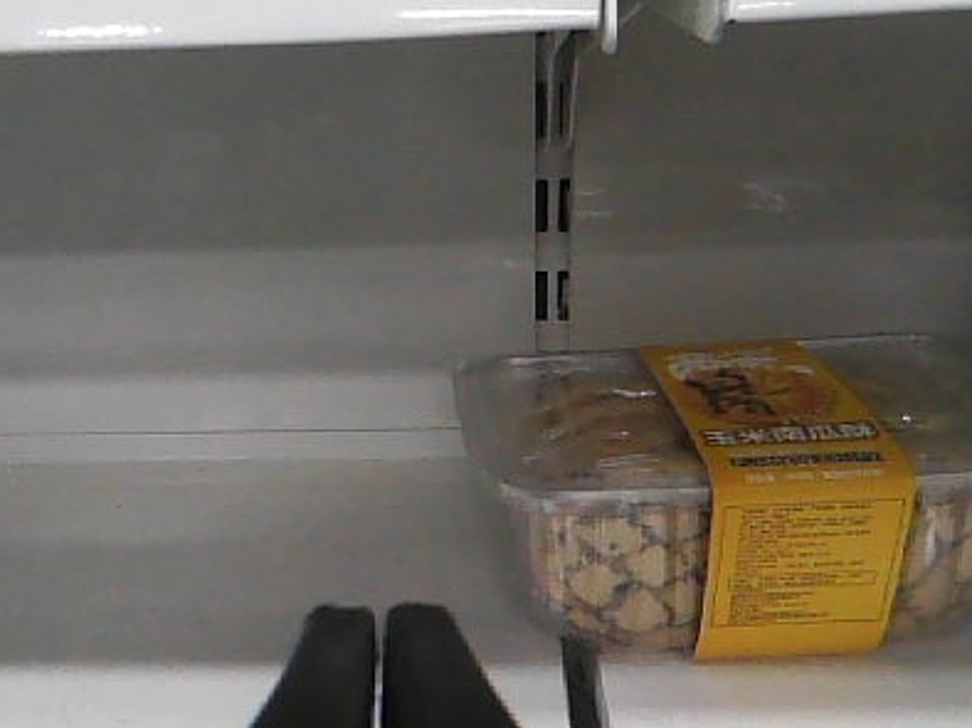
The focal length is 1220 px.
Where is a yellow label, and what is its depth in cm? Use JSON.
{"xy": [812, 479], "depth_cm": 44.8}
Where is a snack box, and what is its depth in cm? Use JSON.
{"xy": [588, 455], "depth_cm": 48.7}
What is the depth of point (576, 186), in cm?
63.0
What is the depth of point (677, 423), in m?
0.500
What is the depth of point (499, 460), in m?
0.494
